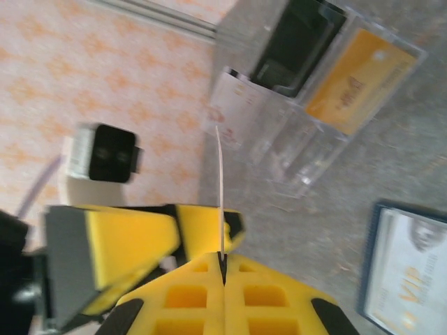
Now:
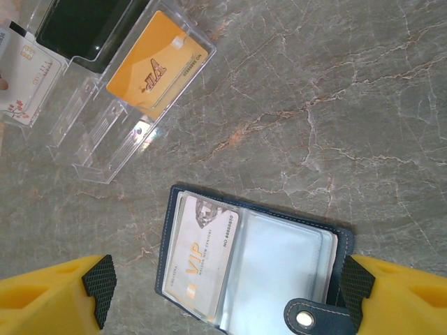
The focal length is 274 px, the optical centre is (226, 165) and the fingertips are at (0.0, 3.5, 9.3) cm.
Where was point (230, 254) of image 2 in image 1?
out of view
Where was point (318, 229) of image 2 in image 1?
out of view
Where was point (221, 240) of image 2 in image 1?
out of view
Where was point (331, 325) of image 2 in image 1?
out of view
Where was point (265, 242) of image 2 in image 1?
out of view
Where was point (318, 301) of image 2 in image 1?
out of view
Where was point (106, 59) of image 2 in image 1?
[304, 85]
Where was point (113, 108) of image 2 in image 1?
[308, 128]
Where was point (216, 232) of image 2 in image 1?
[444, 259]
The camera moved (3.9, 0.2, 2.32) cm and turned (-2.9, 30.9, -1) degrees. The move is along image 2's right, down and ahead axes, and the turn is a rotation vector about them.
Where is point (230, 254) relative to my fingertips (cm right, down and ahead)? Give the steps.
Match in image 1: out of view, so can't triangulate
Depth ≈ 20.8 cm
Right of the camera = (x - centre x) × depth / focal length = (230 - 226) × 20.8 / 274 = 0.3 cm
Down from the camera = (y - centre y) × depth / focal length = (254 - 165) × 20.8 / 274 = 6.8 cm
Offset = (right, down, depth) - fingertips = (0.3, 6.8, 20.8) - (0.0, 3.5, 9.3) = (0.3, 3.3, 11.5) cm
Between the fingers? no
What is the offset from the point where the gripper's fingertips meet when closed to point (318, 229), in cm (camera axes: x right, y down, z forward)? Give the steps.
Match in image 1: out of view, so can't triangulate
Depth ≈ 17.4 cm
Right of the camera = (x - centre x) × depth / focal length = (318 - 226) × 17.4 / 274 = 5.8 cm
Down from the camera = (y - centre y) × depth / focal length = (229 - 165) × 17.4 / 274 = 4.1 cm
Offset = (right, down, depth) - fingertips = (5.8, 4.1, 17.4) - (0.0, 3.5, 9.3) = (5.8, 0.6, 8.1) cm
Between the fingers? no
